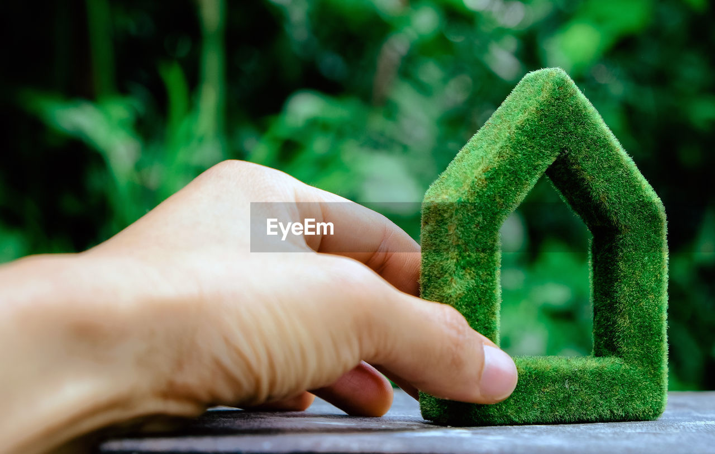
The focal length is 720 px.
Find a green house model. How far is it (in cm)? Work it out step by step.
Location: (614, 258)
Edges: (517, 86), (589, 421)
Apparent size = sqrt((589 - 517)^2 + (421 - 86)^2) = 343 px
Real size: about 11.0 cm
Depth = focal length * real size / apparent size = 720 * 11.0 / 343 = 23.1 cm
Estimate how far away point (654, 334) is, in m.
0.239
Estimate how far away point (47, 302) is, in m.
0.172
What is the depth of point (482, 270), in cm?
22.1
